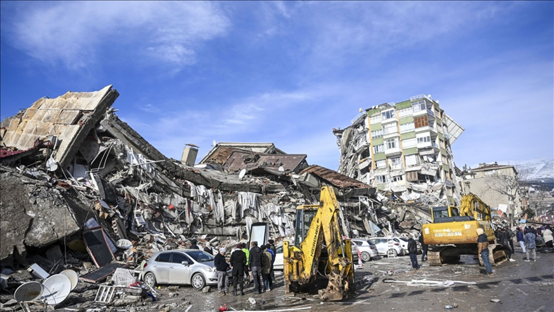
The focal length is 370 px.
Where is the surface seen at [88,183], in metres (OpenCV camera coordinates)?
(-8.62, 1.24, 16.81)

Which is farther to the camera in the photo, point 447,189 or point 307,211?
point 447,189

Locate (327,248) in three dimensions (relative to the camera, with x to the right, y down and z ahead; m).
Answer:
(1.24, 2.26, 8.95)

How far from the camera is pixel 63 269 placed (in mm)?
12172

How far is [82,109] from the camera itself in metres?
18.9

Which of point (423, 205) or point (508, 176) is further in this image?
point (508, 176)

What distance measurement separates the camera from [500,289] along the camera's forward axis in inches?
352

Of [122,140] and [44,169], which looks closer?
[44,169]

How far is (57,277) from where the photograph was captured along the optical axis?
9.52 metres

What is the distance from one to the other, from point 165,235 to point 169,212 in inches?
58.5

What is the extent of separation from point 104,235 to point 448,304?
40.0ft

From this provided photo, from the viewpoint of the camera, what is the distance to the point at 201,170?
25578 millimetres

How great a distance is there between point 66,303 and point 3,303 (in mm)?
1421

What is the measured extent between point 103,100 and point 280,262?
12.4 metres

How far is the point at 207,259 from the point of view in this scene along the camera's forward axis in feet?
41.5

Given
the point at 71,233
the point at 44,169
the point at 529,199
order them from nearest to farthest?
the point at 71,233, the point at 44,169, the point at 529,199

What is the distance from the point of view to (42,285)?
927 centimetres

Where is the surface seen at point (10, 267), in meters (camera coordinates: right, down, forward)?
(-8.17, 3.40, 11.23)

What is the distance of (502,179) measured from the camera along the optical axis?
58719 millimetres

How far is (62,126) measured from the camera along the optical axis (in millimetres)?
18094

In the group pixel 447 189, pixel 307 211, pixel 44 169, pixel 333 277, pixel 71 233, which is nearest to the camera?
pixel 333 277

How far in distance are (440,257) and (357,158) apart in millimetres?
47329

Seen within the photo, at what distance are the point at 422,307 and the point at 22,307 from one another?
30.4ft
